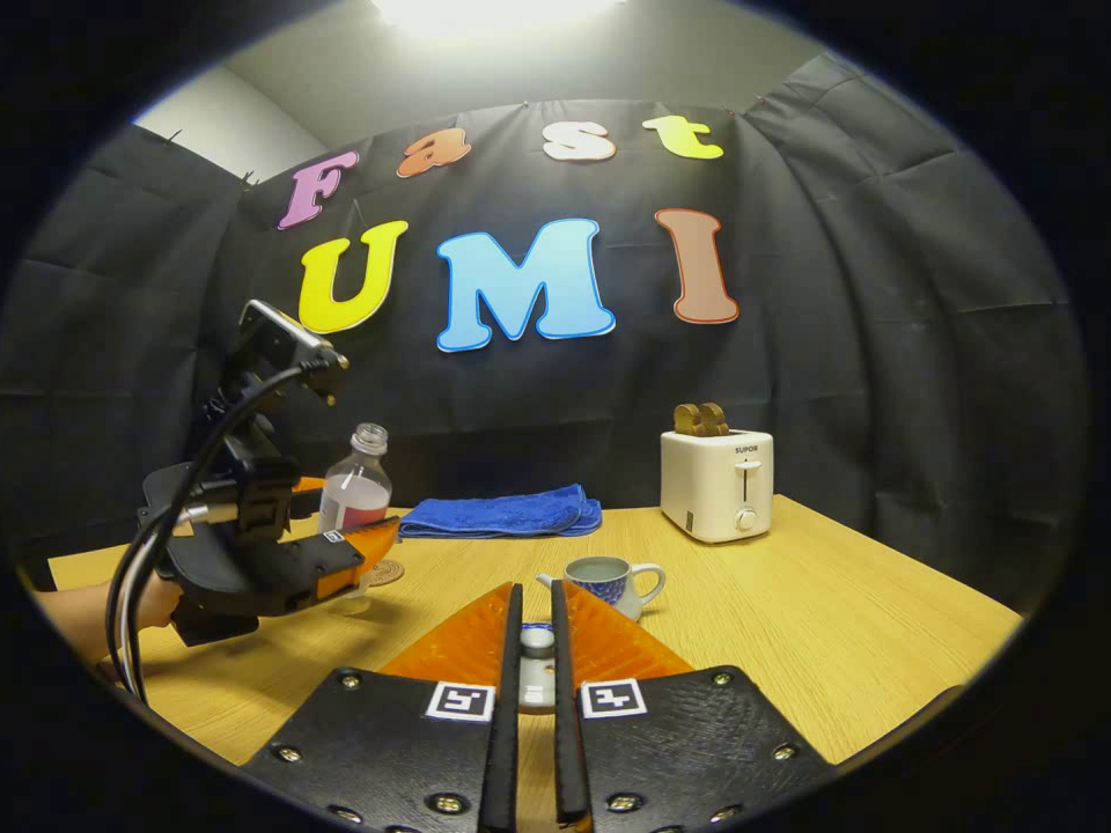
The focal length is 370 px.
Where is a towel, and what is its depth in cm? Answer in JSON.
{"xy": [554, 513], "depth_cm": 57.1}
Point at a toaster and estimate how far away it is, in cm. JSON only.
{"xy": [713, 466], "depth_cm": 42.9}
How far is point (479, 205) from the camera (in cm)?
70.6
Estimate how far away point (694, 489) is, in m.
0.456
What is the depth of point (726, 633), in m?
0.234
